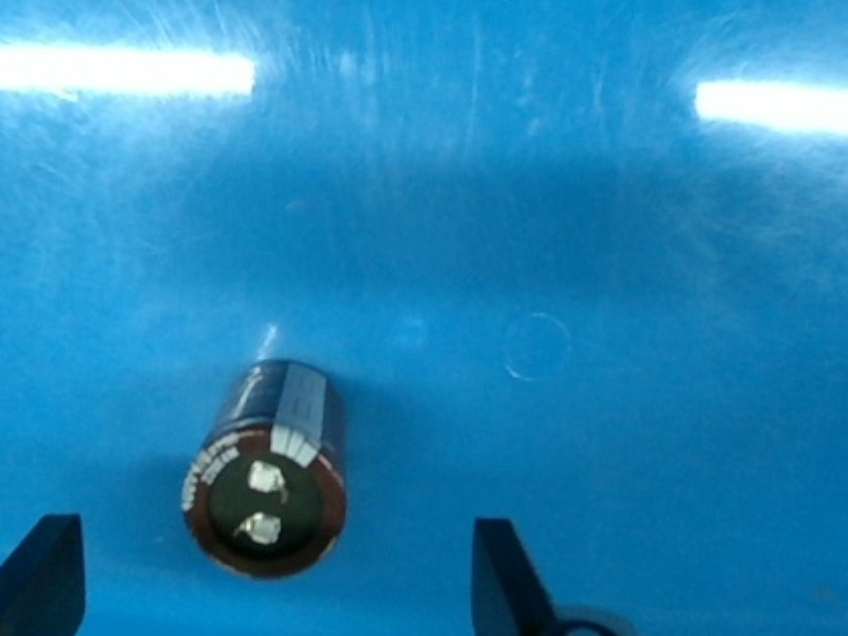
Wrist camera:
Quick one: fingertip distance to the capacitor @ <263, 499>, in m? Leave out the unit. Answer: 0.030
